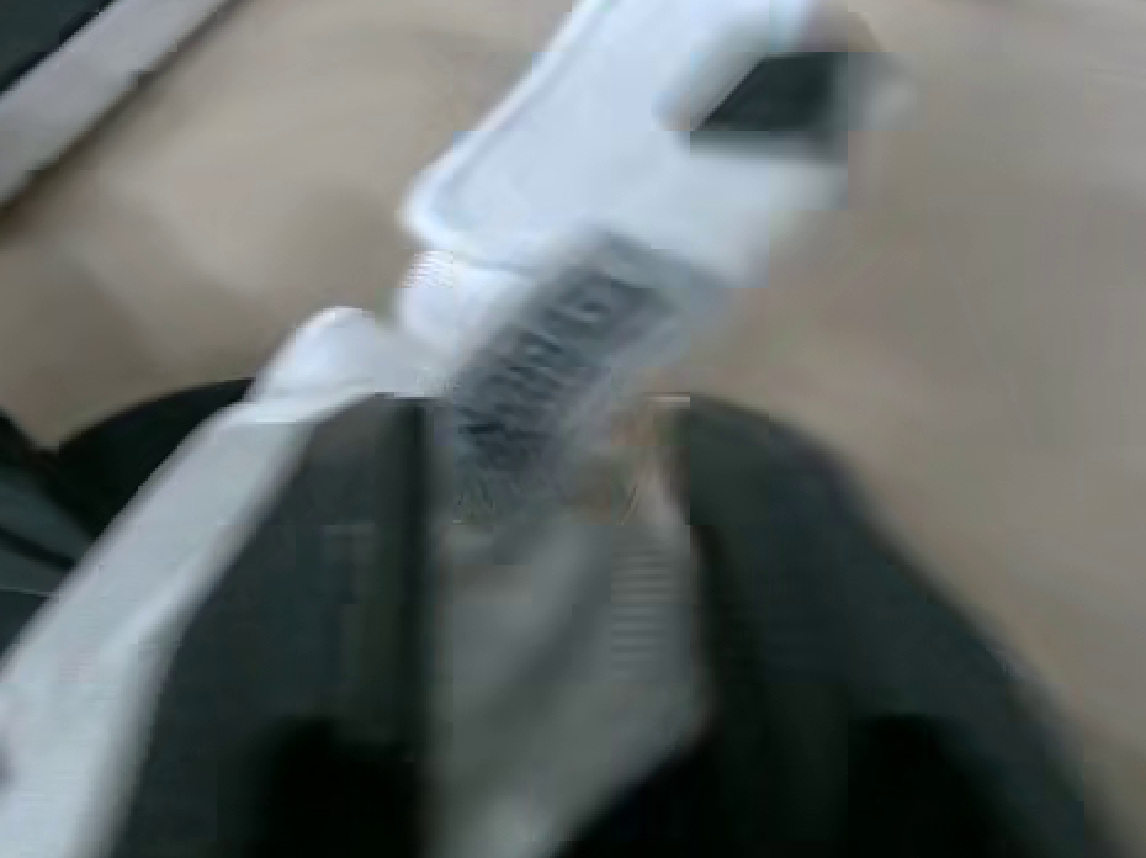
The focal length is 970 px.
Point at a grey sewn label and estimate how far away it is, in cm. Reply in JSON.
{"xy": [614, 314], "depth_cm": 9.9}
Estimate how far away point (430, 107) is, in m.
0.24
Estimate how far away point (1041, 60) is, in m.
0.18
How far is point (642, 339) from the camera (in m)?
0.10
